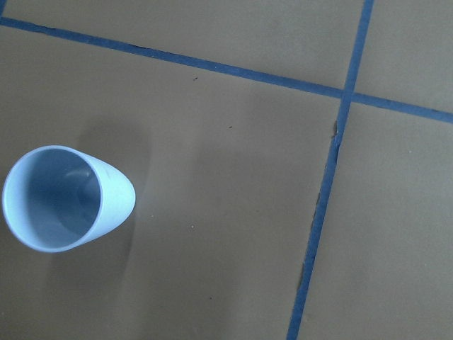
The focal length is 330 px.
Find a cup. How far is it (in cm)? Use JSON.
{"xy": [65, 197], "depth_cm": 31.4}
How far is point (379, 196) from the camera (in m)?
0.325
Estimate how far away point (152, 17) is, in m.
0.358
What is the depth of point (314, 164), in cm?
33.2
